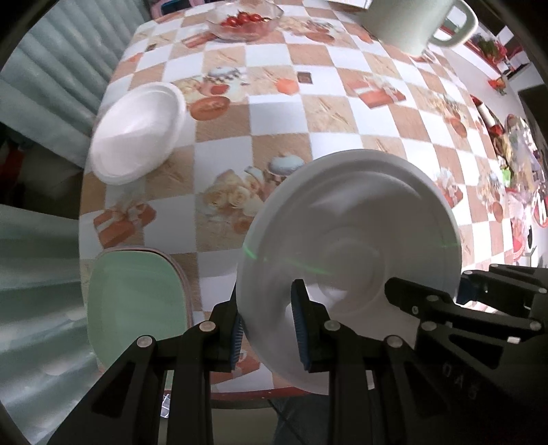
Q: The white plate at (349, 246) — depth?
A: Its depth is about 5.4 inches.
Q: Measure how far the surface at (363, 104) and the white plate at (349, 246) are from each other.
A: The distance is about 8.3 inches.
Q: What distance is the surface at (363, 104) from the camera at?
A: I'd say 8.7 inches.
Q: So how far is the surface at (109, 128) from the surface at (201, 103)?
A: That's roughly 4.9 inches.
